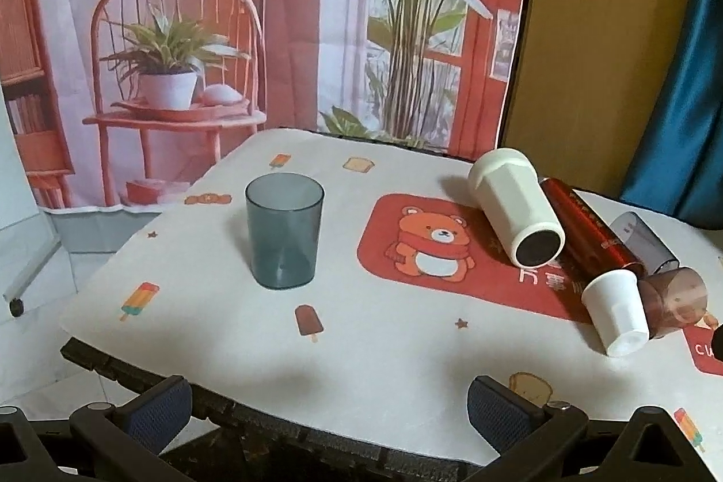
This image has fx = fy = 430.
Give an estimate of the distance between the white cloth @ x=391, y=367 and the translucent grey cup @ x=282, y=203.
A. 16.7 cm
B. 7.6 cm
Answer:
A.
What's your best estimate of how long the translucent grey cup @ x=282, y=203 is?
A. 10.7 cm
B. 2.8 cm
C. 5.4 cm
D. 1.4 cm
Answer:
A.
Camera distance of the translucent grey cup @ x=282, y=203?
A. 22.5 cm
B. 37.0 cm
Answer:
B.
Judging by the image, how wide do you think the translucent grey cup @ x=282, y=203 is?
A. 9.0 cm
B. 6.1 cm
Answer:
B.
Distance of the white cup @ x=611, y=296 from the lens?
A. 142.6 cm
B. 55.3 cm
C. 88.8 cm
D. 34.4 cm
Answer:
D.
